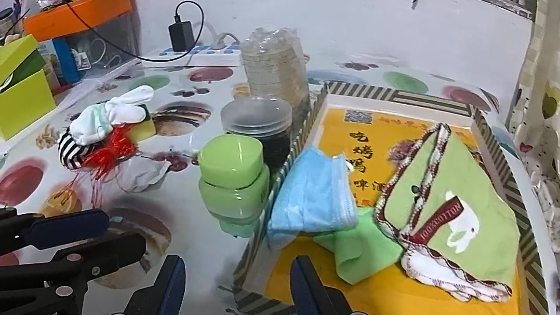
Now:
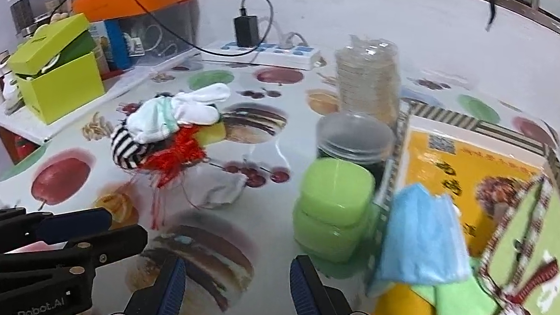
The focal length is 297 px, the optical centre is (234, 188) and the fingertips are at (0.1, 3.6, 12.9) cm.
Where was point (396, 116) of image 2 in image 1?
[305, 95]
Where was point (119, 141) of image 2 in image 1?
[64, 145]
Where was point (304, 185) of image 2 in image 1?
[202, 158]
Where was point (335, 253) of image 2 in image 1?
[240, 216]
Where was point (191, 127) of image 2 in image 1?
[123, 126]
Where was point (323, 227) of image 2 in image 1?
[223, 192]
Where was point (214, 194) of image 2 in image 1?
[140, 179]
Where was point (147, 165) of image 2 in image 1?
[87, 163]
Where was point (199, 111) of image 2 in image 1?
[129, 111]
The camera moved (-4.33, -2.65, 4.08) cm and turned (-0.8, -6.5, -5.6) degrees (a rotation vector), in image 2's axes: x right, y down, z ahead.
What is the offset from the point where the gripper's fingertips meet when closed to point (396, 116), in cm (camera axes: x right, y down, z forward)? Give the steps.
Same point in image 1: (305, 95)
Lens distortion: too large to triangulate
Estimated depth ~ 27.3 cm
Right of the camera ~ 17.1 cm
Down from the camera ~ -7.6 cm
Offset = (right, down, depth) - fingertips = (17.1, -7.6, 27.3) - (0.1, 3.6, 12.9) = (17.0, -11.2, 14.4) cm
Would the fingertips close on that exact spot? no
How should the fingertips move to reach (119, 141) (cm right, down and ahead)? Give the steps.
Same point in image 1: (64, 145)
Lens distortion: too large to triangulate
Estimated depth ~ 31.1 cm
Right of the camera ~ -12.9 cm
Down from the camera ~ -5.3 cm
Offset = (right, down, depth) - fingertips = (-12.9, -5.3, 31.1) - (0.1, 3.6, 12.9) = (-13.0, -8.9, 18.2) cm
Would the fingertips close on that exact spot? no
